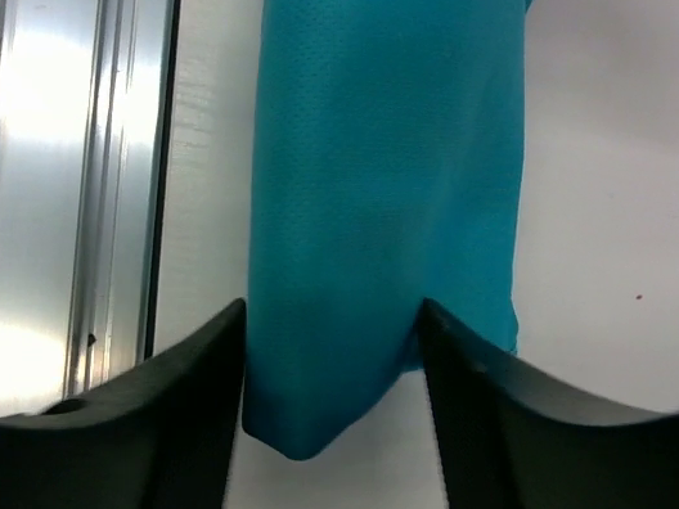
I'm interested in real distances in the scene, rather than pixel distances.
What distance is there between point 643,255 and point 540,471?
202mm

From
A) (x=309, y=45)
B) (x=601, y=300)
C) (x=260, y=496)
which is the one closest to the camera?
(x=309, y=45)

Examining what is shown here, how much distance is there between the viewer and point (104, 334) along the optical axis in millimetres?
142

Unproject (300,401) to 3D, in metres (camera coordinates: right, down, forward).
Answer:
(-0.009, 0.032, 0.112)

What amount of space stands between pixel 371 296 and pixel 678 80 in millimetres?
218

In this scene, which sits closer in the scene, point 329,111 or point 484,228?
point 329,111

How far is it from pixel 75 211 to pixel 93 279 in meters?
0.020

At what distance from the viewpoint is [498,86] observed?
0.139 m

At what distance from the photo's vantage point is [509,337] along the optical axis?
17.2 cm

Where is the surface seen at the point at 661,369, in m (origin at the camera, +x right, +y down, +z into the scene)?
(0.149, 0.053, 0.232)

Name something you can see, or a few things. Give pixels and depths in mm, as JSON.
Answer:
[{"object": "desk", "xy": [624, 190], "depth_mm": 222}]

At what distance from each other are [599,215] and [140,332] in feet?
0.620

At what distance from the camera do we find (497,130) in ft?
0.474

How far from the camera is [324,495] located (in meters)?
0.168

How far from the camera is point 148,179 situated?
0.146 metres

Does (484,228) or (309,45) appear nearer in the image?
(309,45)

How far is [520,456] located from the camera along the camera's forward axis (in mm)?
70

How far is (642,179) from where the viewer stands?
0.744ft
